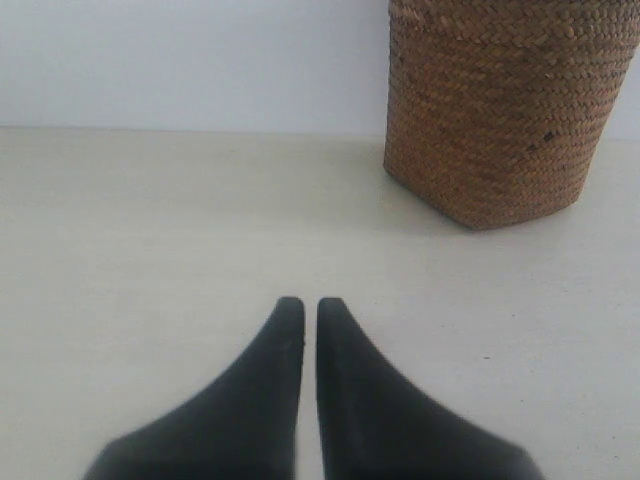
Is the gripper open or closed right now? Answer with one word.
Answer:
Closed
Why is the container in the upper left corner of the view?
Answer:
The container is actually in the upper right, not the upper left.
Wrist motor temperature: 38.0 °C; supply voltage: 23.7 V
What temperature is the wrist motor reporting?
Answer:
38.0 °C
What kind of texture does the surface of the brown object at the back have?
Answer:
A woven texture
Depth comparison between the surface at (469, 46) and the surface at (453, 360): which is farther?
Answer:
surface at (469, 46)
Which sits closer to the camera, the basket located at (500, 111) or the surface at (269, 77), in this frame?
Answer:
basket located at (500, 111)
